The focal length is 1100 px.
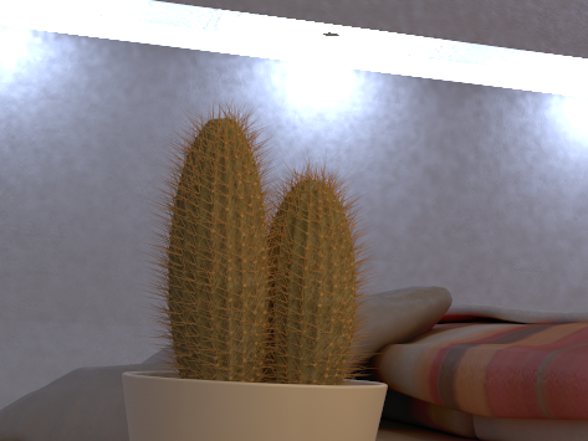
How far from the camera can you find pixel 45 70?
10.5ft

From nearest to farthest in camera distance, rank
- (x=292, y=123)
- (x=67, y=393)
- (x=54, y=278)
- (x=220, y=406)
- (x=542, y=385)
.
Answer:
(x=220, y=406), (x=542, y=385), (x=67, y=393), (x=54, y=278), (x=292, y=123)

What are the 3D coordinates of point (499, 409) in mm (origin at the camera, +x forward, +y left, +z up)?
(1009, -190, -175)

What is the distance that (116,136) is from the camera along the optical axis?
127 inches

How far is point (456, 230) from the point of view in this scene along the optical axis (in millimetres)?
3464

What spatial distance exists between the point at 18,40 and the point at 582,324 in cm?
244

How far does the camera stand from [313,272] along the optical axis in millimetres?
595

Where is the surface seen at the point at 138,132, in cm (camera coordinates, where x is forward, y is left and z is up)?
(325, 45, 26)

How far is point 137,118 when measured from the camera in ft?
10.7

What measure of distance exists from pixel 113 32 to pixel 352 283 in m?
2.77

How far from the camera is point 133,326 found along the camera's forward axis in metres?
3.19

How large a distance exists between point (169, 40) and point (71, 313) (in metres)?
0.85

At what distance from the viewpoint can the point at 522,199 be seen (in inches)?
139

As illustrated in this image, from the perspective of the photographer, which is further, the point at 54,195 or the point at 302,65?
the point at 302,65

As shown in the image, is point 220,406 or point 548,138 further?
point 548,138

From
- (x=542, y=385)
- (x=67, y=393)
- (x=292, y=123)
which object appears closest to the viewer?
(x=542, y=385)

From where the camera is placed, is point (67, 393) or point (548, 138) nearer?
point (67, 393)

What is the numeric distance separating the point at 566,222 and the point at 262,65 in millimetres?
1111

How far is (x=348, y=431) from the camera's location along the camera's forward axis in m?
0.55

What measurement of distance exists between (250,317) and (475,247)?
2.95 m

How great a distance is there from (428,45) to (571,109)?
594mm

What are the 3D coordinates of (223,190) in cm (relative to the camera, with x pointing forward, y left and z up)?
(58, 4, 2)

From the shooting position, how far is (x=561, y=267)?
3542 mm
